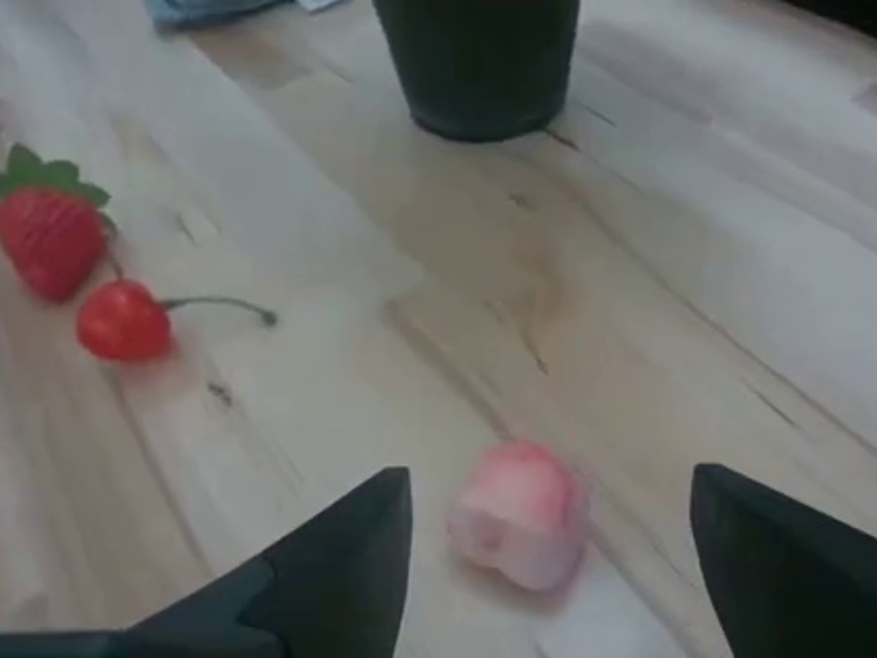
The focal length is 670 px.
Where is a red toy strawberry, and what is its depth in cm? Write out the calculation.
Position in the image: (48, 223)
Edges: (6, 253), (79, 180)
Size in pixels = √((79 - 6)² + (253 - 180)²) = 103 px
True size ≈ 3.3 cm
Distance = focal length · true size / size in pixels = 670 · 3.3 / 103 = 21.5 cm
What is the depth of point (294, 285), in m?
0.22
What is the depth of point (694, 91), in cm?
26.9
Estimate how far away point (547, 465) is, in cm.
14.1
